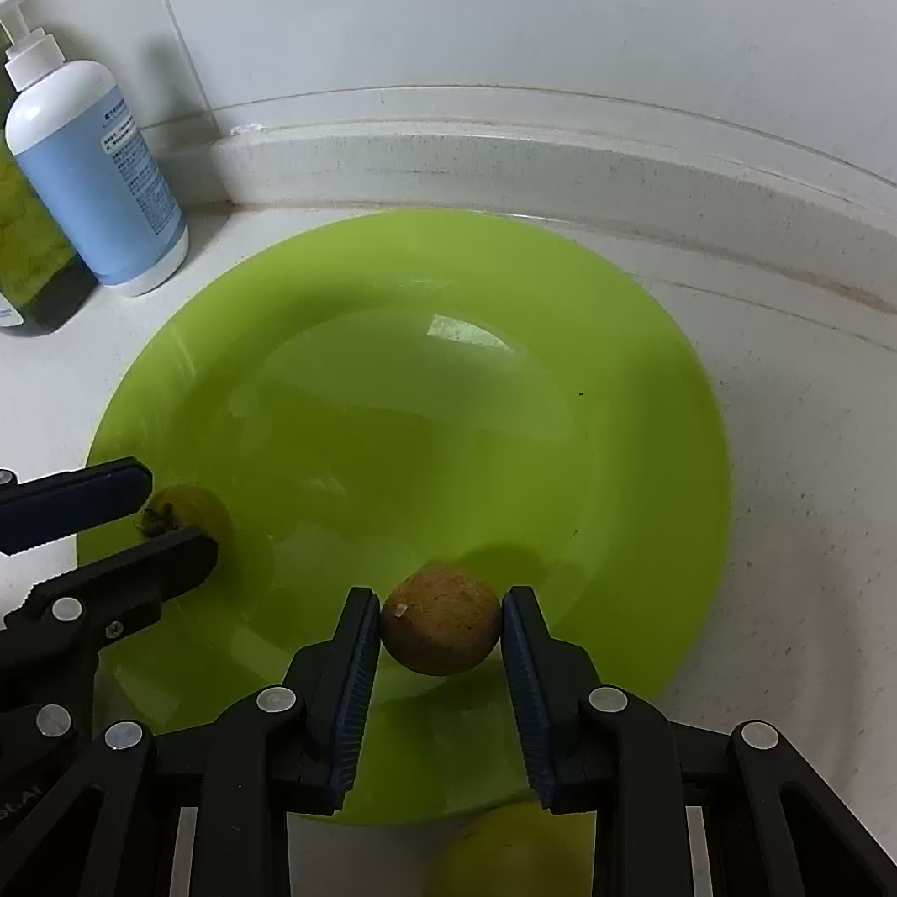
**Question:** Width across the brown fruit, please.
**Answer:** 2.7 cm.

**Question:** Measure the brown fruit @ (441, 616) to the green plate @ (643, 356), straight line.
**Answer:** 10.8 cm.

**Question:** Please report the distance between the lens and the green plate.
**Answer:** 15.9 cm.

